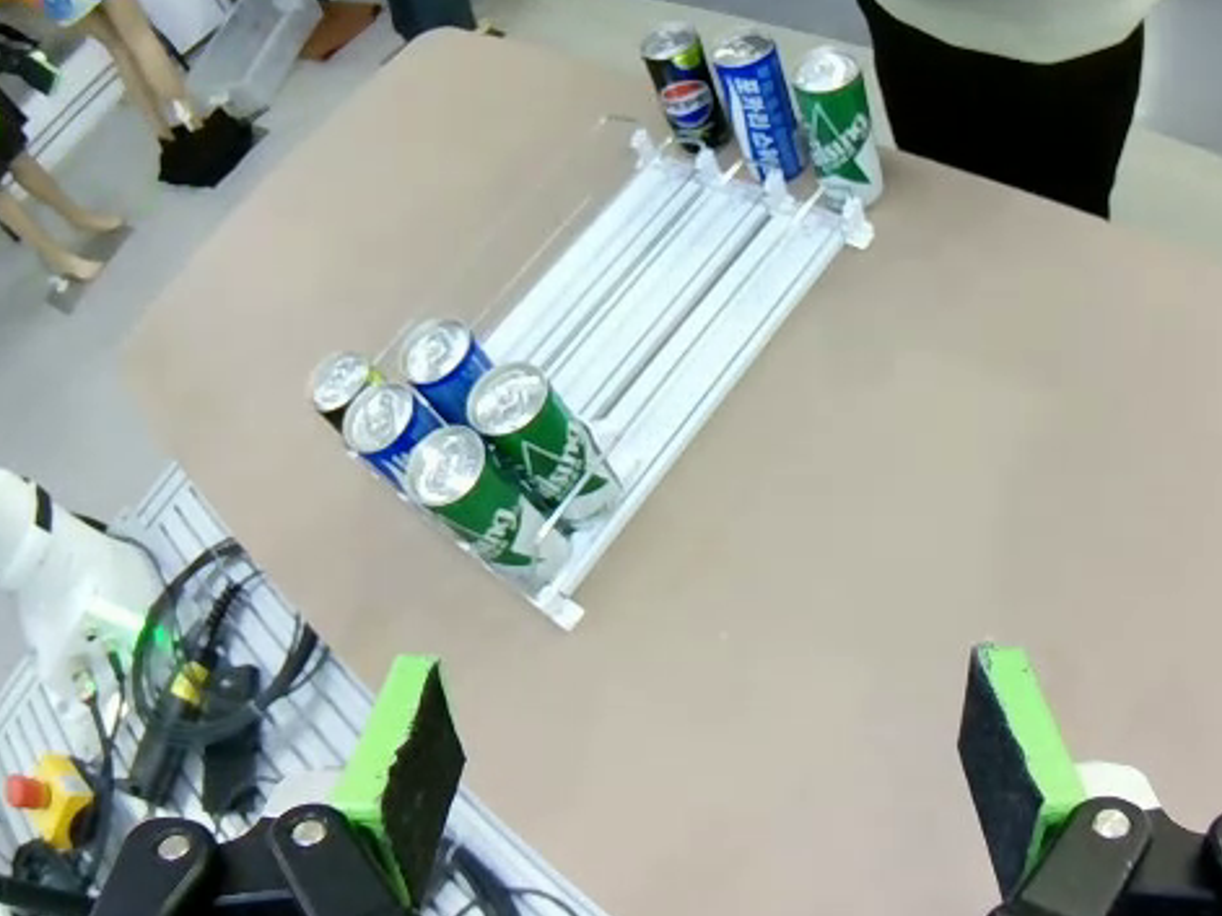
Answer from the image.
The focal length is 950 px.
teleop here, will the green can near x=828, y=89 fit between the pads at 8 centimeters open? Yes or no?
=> yes
